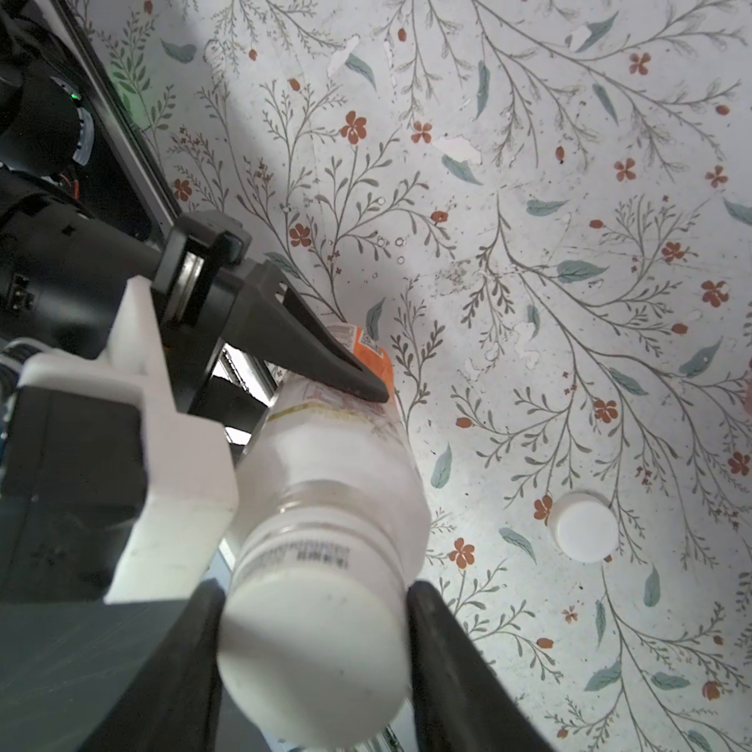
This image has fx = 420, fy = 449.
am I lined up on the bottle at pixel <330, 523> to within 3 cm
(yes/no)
Yes
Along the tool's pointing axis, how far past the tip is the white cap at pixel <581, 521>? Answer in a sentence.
The gripper's remaining advance to be level with the white cap at pixel <581, 521> is 14.4 cm.
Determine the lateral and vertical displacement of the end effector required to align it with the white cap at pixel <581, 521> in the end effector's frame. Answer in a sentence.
Aligning the claw with the white cap at pixel <581, 521> in the end effector's frame takes 17.2 cm right and 11.8 cm down.
